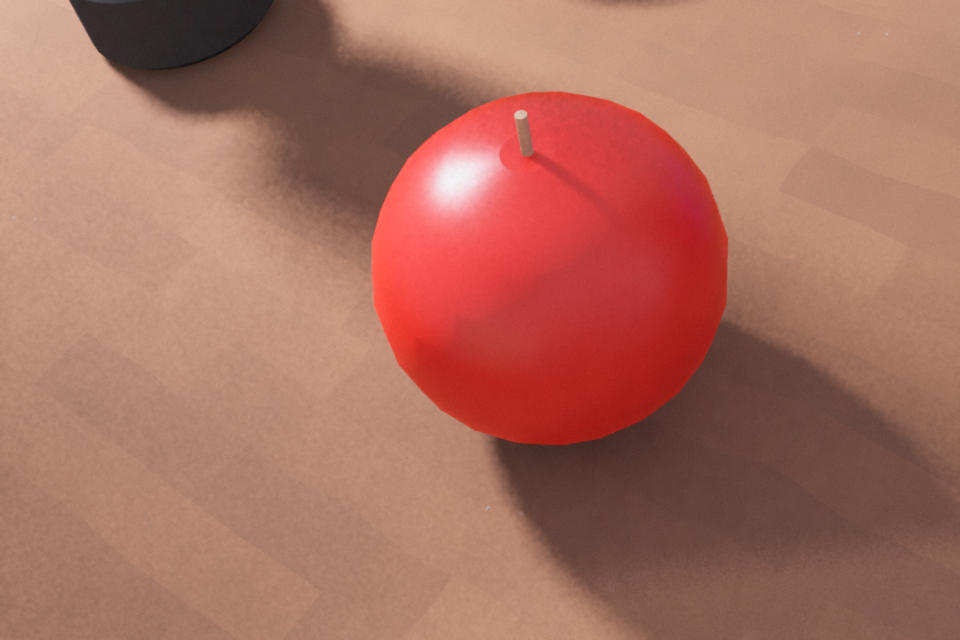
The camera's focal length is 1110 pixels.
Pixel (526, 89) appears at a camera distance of 346 mm.
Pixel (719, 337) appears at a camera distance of 278 mm.
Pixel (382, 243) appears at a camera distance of 237 mm.
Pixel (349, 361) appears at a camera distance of 293 mm.
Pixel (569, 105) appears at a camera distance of 234 mm.
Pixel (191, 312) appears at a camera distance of 312 mm.
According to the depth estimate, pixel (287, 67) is 372 mm from the camera.
